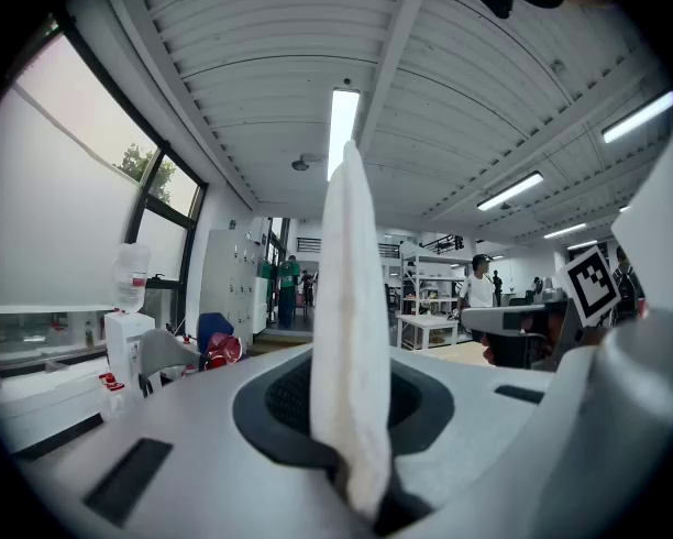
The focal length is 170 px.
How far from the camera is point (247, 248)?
7.561 feet

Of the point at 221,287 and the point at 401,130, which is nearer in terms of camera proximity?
the point at 401,130

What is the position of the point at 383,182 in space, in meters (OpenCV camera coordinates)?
(0.751, -1.409, 2.415)

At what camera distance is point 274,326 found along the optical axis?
334.8cm

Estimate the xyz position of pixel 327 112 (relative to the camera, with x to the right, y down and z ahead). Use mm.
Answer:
(-100, -1546, 1254)

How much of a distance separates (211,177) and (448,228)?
4930mm

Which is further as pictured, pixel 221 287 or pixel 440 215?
pixel 440 215

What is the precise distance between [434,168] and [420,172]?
0.21m

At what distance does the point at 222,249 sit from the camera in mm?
1889

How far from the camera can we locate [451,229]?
3.65 metres

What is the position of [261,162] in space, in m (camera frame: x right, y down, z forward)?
(-1.073, -1.508, 1.975)

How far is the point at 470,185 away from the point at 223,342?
153.74 inches

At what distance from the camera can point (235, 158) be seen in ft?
6.06

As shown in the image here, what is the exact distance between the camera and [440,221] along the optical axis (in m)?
3.62

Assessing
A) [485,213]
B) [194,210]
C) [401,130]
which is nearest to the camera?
[401,130]

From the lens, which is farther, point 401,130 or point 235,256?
point 235,256

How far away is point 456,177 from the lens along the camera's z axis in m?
2.01

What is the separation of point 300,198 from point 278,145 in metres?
1.36

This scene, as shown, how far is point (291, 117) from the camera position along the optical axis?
129.2 centimetres

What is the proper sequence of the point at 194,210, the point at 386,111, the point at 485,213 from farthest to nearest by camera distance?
the point at 485,213 → the point at 194,210 → the point at 386,111

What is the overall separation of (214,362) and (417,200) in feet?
12.46

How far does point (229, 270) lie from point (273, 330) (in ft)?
5.58

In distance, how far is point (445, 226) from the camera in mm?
3631
